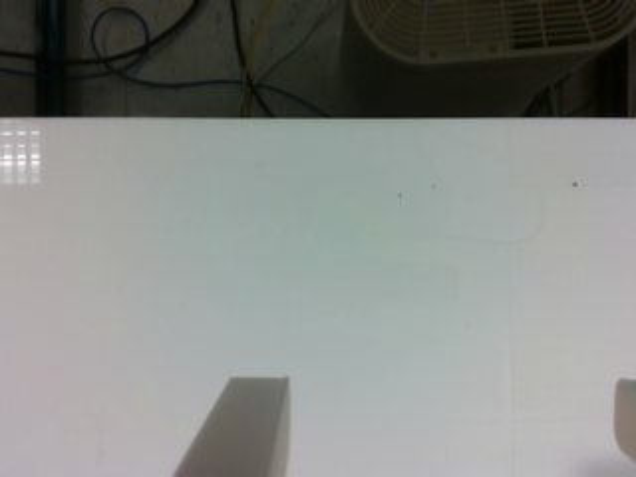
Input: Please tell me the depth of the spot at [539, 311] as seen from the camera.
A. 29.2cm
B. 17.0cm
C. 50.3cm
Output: A. 29.2cm
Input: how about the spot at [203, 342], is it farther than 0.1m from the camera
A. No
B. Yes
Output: B. Yes
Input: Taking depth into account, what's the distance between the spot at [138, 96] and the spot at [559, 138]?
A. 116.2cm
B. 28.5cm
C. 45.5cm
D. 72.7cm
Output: A. 116.2cm
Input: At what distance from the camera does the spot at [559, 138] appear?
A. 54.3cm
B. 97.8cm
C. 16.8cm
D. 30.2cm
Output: D. 30.2cm
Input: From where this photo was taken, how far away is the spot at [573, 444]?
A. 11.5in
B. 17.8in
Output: A. 11.5in
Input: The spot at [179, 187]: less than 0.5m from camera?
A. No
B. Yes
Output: B. Yes
